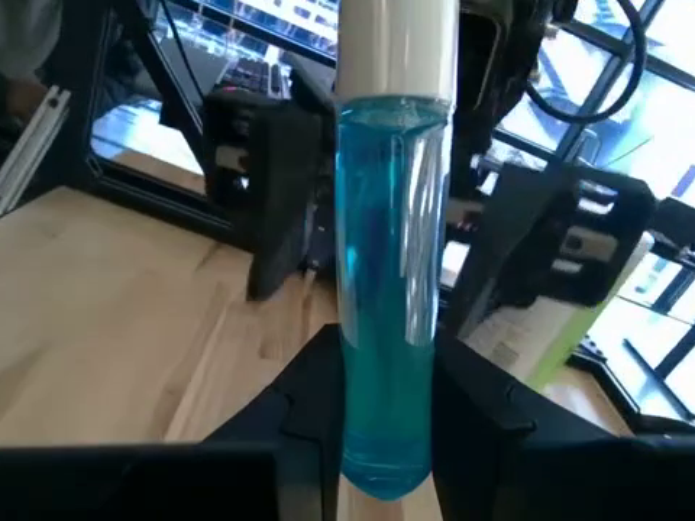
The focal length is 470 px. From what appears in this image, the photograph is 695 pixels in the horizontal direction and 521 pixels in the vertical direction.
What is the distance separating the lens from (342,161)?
85mm

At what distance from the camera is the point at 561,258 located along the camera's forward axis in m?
0.186

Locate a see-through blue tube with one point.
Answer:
(387, 246)

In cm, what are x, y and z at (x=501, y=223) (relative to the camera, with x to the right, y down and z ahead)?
(5.1, -1.2, 15.7)

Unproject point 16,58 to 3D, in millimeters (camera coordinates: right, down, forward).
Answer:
(-724, -441, 996)

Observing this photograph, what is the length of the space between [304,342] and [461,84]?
0.323 m

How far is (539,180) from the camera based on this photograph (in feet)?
0.533

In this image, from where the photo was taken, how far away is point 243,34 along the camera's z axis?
3332 mm

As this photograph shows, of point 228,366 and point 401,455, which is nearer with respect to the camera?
point 401,455

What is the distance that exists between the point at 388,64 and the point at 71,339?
1.164ft

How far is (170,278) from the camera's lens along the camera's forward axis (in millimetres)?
460

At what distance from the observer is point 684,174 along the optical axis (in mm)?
3635

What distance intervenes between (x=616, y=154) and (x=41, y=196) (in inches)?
156.66

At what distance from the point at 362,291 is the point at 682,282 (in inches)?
181.96

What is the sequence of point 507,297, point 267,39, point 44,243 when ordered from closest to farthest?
point 507,297 → point 44,243 → point 267,39

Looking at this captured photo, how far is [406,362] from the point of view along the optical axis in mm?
85

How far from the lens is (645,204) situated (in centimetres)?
16.7

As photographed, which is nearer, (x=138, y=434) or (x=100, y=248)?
(x=138, y=434)
